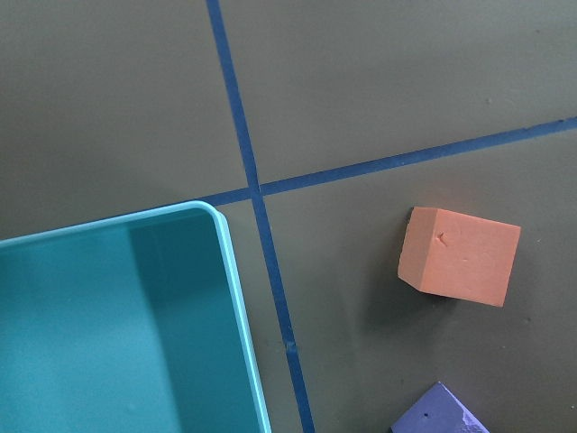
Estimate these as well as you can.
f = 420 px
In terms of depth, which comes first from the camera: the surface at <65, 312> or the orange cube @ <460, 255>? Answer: The orange cube @ <460, 255> is nearer the lens.
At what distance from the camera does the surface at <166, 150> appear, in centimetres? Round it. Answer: That's 34 cm.
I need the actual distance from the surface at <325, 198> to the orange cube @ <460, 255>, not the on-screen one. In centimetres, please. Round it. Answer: Close to 11 cm.
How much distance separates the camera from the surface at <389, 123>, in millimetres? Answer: Close to 348 mm.
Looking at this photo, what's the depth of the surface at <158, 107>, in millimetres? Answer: It's roughly 339 mm from the lens.
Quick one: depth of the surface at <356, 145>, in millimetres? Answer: The surface at <356, 145> sits about 348 mm away.
